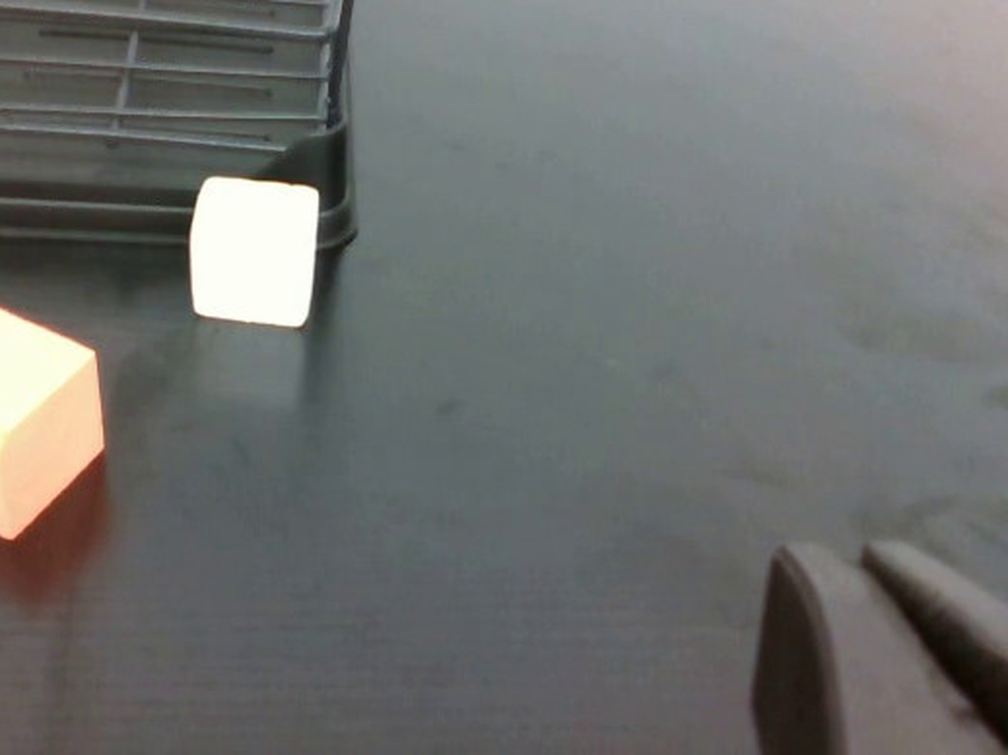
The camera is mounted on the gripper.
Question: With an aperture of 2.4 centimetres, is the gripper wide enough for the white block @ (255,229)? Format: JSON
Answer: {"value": false}

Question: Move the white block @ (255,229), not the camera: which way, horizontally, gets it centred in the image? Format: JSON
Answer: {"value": "right"}

